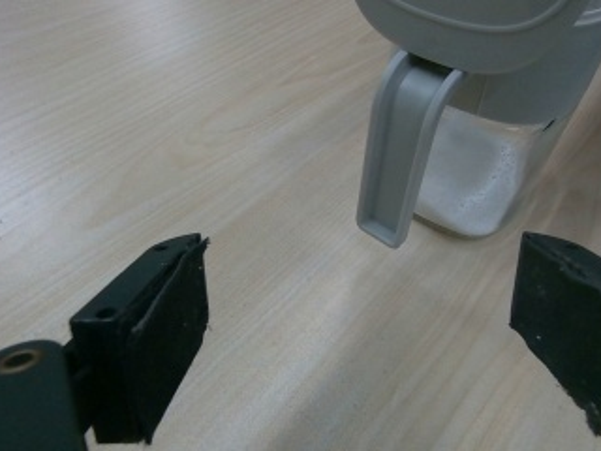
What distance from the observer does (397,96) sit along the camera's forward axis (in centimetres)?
13.0

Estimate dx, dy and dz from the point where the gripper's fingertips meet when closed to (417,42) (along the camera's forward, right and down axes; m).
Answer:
(0.010, 0.018, -0.064)

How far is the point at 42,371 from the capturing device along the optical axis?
6.1 cm

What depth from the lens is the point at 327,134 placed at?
0.829ft

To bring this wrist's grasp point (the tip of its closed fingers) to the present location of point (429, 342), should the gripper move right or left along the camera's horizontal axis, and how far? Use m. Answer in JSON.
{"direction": "right", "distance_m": 0.035}

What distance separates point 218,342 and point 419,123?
0.375ft

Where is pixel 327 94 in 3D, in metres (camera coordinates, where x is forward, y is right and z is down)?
(0.282, 0.019, -0.090)

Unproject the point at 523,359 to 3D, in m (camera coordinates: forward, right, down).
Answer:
(0.155, 0.088, 0.053)

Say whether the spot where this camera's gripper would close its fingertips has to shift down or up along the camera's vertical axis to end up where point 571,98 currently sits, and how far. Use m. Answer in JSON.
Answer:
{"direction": "up", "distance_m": 0.052}

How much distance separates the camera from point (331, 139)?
25.0 centimetres

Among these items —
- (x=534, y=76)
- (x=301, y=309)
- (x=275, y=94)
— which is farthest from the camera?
(x=275, y=94)

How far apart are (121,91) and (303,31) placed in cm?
15.6

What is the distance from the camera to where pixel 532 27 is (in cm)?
9.9

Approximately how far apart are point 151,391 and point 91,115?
25.2cm

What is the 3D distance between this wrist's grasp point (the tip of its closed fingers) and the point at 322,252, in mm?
83

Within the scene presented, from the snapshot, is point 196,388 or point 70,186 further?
point 70,186

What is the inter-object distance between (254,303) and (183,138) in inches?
5.04

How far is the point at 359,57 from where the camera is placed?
1.035 feet

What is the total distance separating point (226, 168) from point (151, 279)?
166 millimetres

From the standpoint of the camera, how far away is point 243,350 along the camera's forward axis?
16.5cm

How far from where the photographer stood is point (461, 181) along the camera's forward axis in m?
0.221

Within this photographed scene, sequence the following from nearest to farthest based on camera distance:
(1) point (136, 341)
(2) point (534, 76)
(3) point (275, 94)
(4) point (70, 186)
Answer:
1. (1) point (136, 341)
2. (2) point (534, 76)
3. (4) point (70, 186)
4. (3) point (275, 94)

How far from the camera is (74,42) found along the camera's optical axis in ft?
1.135

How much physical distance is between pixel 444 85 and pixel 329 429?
0.401 ft

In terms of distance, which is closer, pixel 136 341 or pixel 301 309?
pixel 136 341

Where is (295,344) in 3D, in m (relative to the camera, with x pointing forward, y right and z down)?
(0.165, -0.002, 0.048)

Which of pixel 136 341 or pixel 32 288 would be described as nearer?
pixel 136 341
